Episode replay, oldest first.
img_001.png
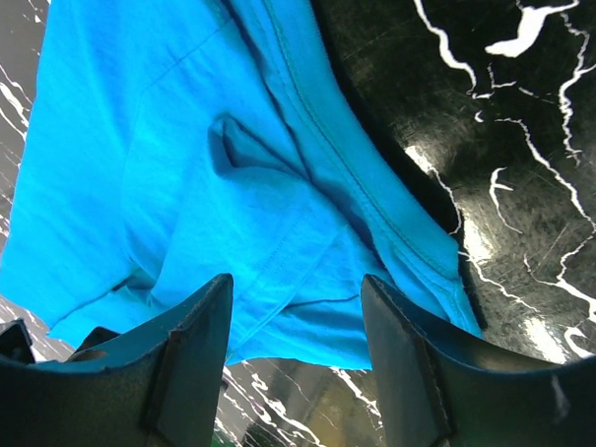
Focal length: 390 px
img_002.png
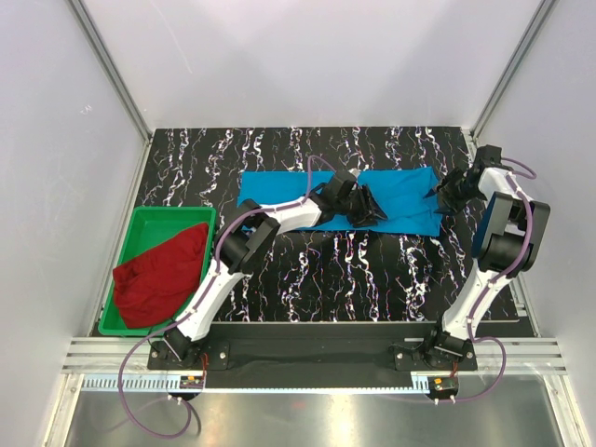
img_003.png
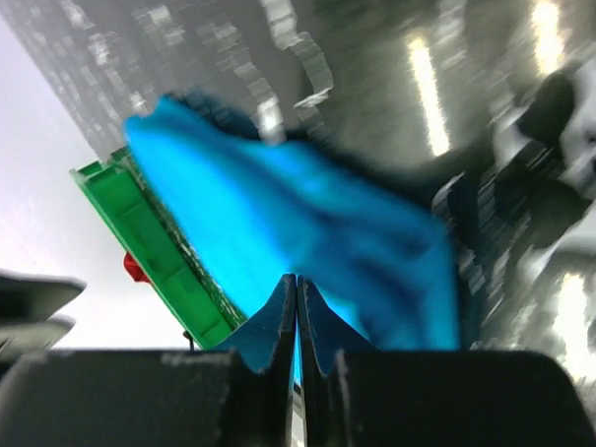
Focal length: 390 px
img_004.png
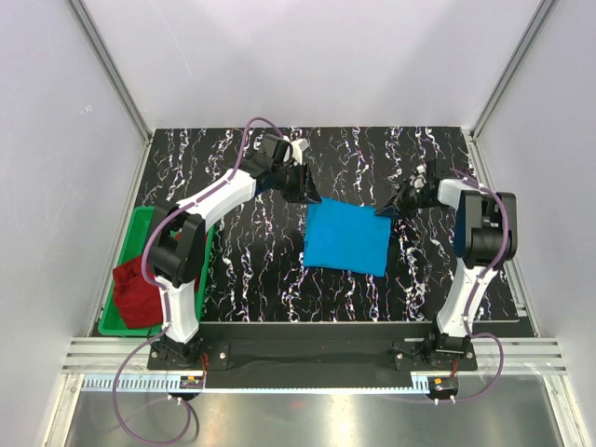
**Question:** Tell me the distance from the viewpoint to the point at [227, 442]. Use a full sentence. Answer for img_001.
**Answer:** The distance from the camera to the point at [227, 442] is 51.0 centimeters.

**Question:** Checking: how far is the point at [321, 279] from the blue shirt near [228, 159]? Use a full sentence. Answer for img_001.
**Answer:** The segment joining the point at [321, 279] and the blue shirt near [228, 159] has a length of 7.4 centimeters.

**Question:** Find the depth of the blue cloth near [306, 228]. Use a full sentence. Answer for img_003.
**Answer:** The distance between the lens and the blue cloth near [306, 228] is 15.6 centimeters.

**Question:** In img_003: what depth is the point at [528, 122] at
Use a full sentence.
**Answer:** The estimated depth of the point at [528, 122] from the camera is 8.1 centimeters.

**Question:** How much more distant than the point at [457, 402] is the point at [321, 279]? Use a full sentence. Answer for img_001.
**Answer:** The point at [321, 279] is farther from the camera than the point at [457, 402] by 13.4 centimeters.

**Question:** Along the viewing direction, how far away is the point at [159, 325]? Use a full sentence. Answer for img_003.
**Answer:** The distance from the camera to the point at [159, 325] is 95.7 centimeters.

